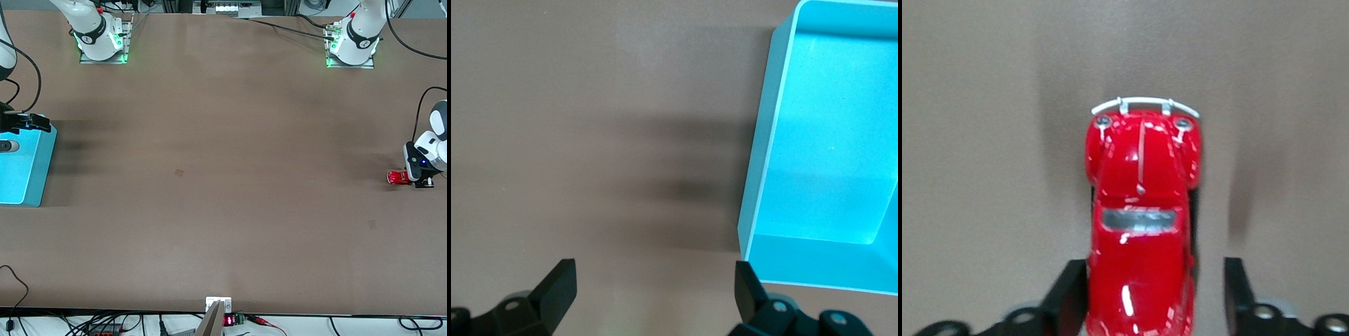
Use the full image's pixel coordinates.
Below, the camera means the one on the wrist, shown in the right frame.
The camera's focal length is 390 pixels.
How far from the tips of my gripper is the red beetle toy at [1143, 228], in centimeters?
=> 4.3
